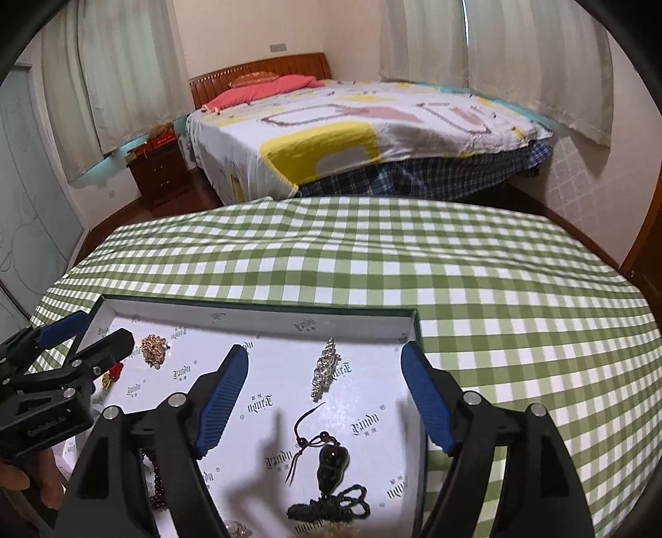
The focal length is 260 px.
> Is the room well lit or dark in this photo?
The room is well lit, and most things in it can be seen clearly.
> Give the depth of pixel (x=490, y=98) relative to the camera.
about 89.6 centimeters
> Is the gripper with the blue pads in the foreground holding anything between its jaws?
No, its jaws are open and nothing is gripped between them.
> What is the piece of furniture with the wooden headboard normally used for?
It is a bed, normally used for sleeping or resting.
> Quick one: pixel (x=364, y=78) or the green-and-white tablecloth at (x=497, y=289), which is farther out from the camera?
pixel (x=364, y=78)
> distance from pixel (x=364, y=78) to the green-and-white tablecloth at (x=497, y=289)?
about 237.6 centimeters
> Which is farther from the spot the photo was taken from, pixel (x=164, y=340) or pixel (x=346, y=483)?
pixel (x=164, y=340)
